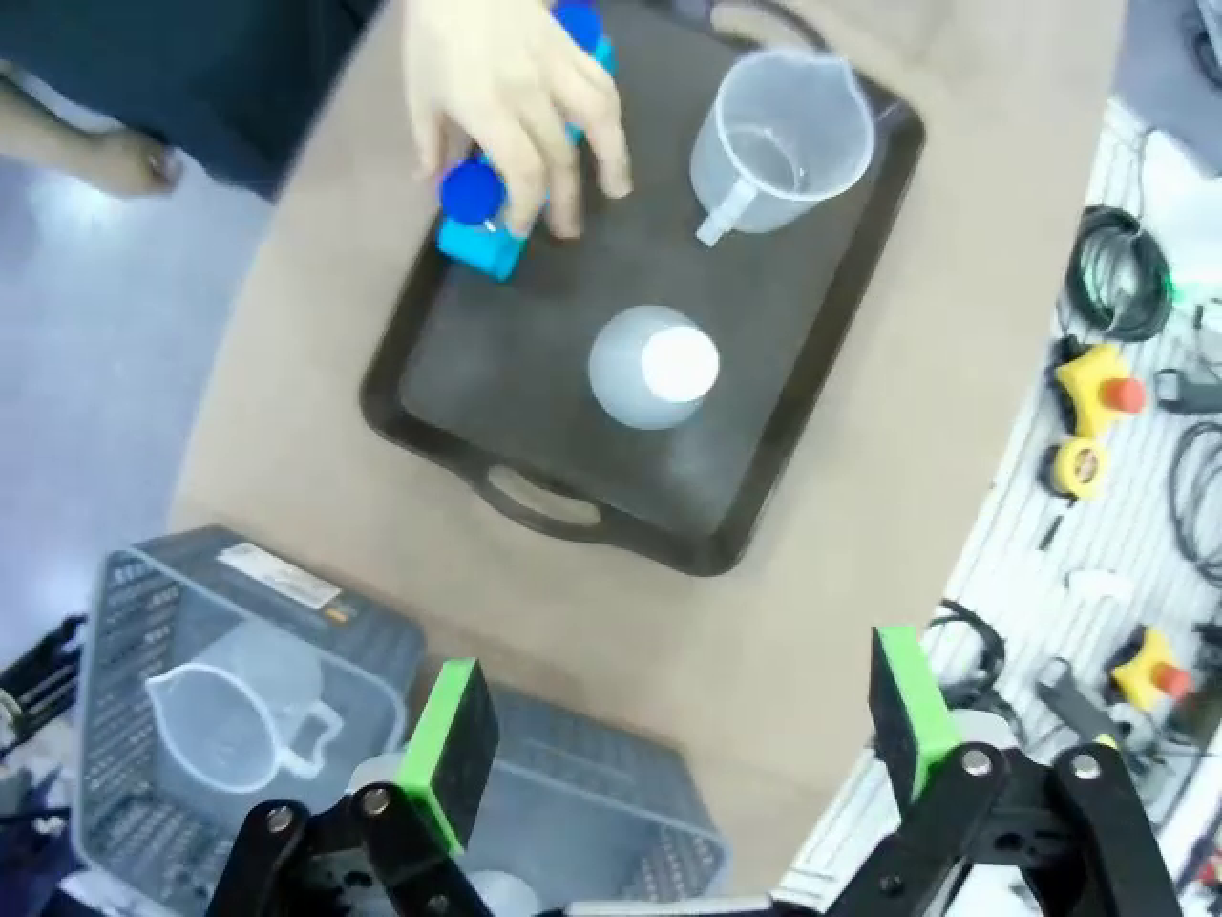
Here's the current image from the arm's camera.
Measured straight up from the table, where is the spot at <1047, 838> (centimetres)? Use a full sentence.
Relative to the table, the height of the spot at <1047, 838> is 41.6 centimeters.

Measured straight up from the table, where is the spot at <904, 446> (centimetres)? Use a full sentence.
Relative to the table, the height of the spot at <904, 446> is 0.0 centimeters.

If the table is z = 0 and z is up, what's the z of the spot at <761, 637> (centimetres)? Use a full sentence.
The spot at <761, 637> is 0.0 centimeters above the table.

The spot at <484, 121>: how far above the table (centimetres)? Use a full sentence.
Relative to the table, the height of the spot at <484, 121> is 17.0 centimeters.

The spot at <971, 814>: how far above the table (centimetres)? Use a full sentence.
Relative to the table, the height of the spot at <971, 814> is 41.3 centimeters.

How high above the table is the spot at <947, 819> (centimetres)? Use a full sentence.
The spot at <947, 819> is 41.2 centimeters above the table.

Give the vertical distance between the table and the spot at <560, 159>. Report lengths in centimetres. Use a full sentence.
Measured up from the table, the spot at <560, 159> is at 13.6 centimeters.

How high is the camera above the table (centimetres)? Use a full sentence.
The camera is 48.6 centimeters above the table.

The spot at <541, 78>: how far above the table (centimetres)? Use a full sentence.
Relative to the table, the height of the spot at <541, 78> is 16.2 centimeters.

